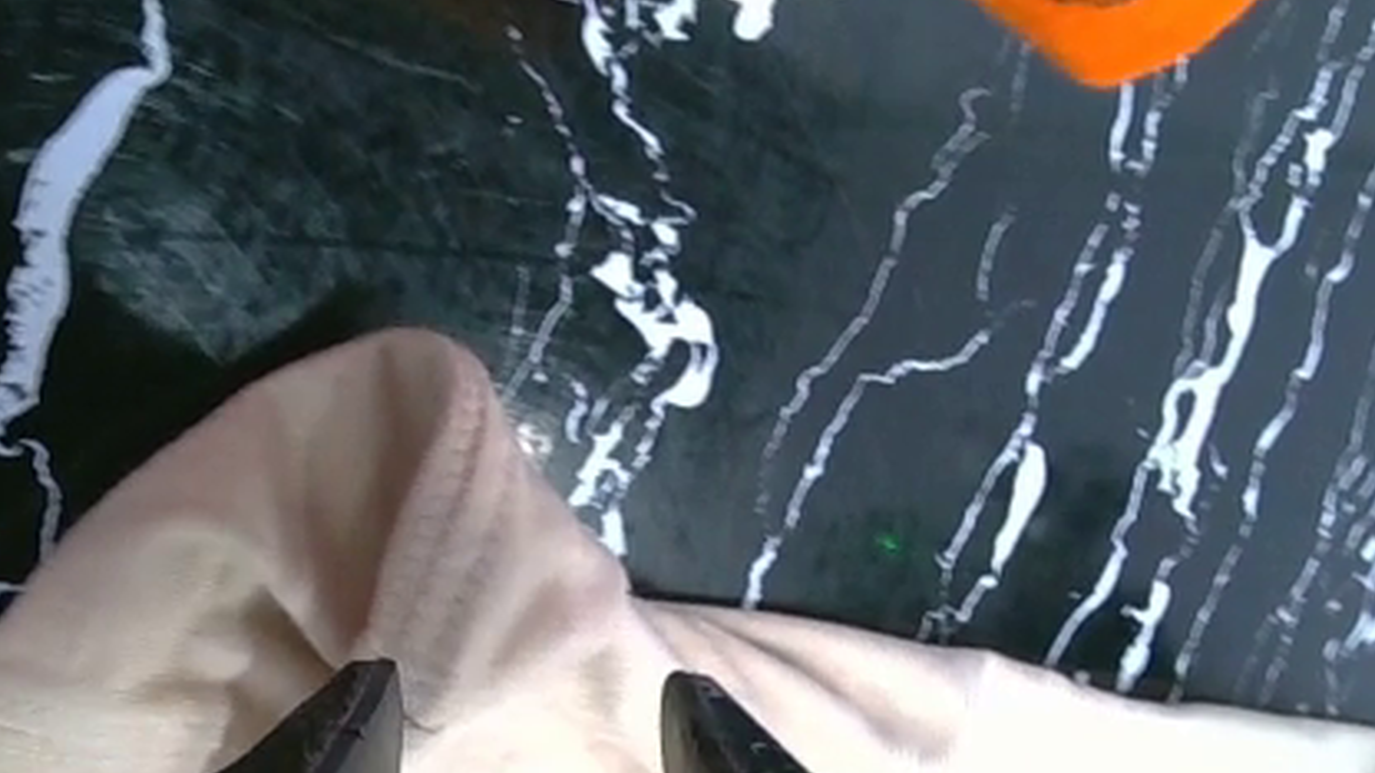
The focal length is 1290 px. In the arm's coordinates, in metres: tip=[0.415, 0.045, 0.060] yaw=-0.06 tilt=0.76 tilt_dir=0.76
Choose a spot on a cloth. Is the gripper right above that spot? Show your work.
Cloth: at (355, 513)
Where the gripper would land: (468, 663)
Gap right in the picture ~ -0.007 m
Gap up in the picture ~ 0.017 m
Picture right, in the arm's axes = (cos(yaw), sin(yaw)) = (cos(-0.06), sin(-0.06)) = (0.998, -0.060)
Picture up, in the arm's axes = (-sin(yaw), cos(yaw)) = (0.060, 0.998)
Move = gap right * picture right + gap up * picture up = -0.007 * (0.998, -0.060) + 0.017 * (0.060, 0.998) = (-0.006, 0.017) m
Goal = tip + move = (0.415, 0.045) + (-0.006, 0.017) = (0.409, 0.062) m
Length of the move = sqrt((-0.006)**2 + 0.017**2) = 0.018 m
Lined up (within 0.02 m)? 0.018 < 0.02, so yes
